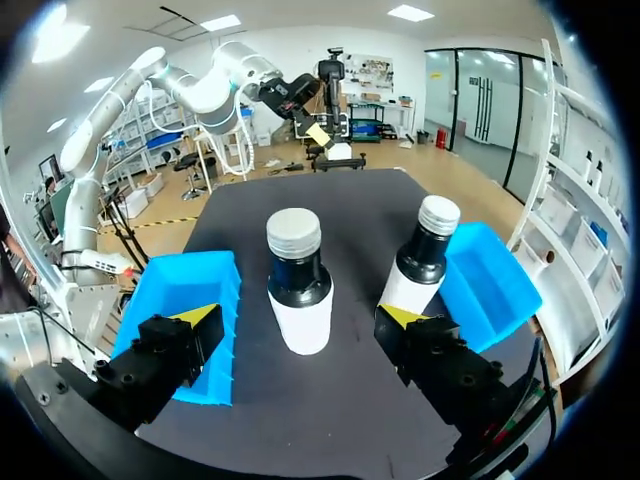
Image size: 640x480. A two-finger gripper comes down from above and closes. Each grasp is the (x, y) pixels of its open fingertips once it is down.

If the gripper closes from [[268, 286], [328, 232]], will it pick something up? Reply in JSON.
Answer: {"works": true}

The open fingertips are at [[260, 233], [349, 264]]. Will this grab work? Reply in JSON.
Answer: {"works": true}

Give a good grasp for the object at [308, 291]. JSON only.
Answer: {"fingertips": [[258, 263], [334, 255]]}

